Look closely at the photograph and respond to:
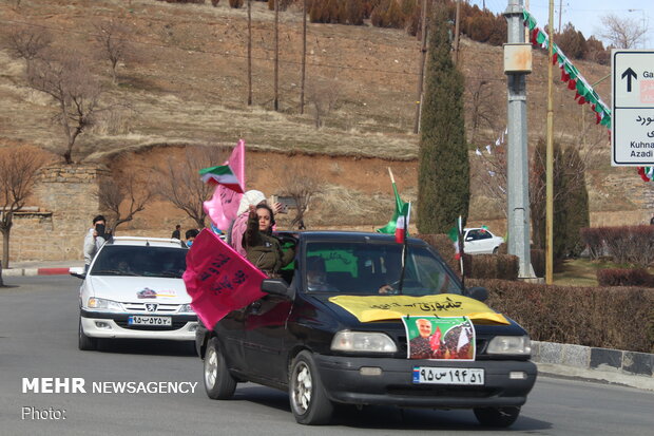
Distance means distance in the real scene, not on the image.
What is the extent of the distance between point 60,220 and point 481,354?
45658mm

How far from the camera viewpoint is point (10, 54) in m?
78.5

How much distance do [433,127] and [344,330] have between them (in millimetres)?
29807

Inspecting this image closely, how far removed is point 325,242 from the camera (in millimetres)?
9094

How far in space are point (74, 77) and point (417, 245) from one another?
49028 millimetres

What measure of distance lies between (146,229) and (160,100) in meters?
23.5

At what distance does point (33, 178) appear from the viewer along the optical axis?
5150 centimetres

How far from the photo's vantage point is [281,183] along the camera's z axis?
195 ft

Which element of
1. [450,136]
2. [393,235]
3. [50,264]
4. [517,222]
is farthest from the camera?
[50,264]

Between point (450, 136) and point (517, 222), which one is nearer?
point (517, 222)

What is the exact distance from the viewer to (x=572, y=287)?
14.6 metres

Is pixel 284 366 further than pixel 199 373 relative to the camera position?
No

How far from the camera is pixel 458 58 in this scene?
241 feet

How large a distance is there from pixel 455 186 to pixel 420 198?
130 cm

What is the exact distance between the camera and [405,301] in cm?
829

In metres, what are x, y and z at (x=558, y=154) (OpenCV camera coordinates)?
(8.87, -2.42, 40.09)

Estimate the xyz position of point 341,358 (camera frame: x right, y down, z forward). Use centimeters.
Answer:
(10, 103, 770)

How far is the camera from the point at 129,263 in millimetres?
15477

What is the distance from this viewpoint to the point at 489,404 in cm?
789

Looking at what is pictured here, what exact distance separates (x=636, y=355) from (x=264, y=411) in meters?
6.11

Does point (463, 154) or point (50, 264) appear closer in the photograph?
point (463, 154)

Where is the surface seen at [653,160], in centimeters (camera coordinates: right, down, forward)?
(404, -71, 1297)

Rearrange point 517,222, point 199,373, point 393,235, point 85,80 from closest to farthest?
point 393,235, point 199,373, point 517,222, point 85,80
